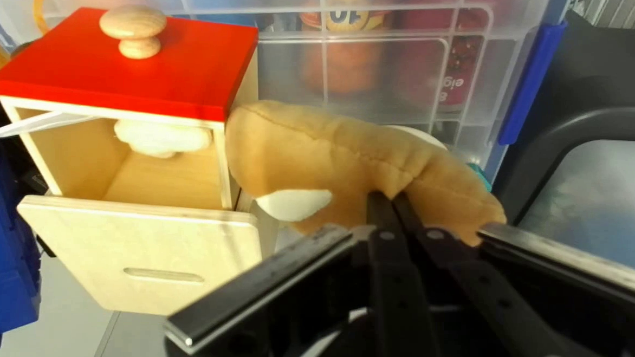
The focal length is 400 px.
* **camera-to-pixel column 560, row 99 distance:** 0.367 meters
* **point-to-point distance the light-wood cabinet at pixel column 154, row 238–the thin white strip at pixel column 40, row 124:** 0.089 meters
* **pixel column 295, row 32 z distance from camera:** 0.266 meters
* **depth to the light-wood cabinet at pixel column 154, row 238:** 0.253 meters
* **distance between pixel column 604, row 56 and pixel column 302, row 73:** 0.361 meters
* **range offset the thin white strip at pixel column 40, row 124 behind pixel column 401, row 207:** 0.066 meters
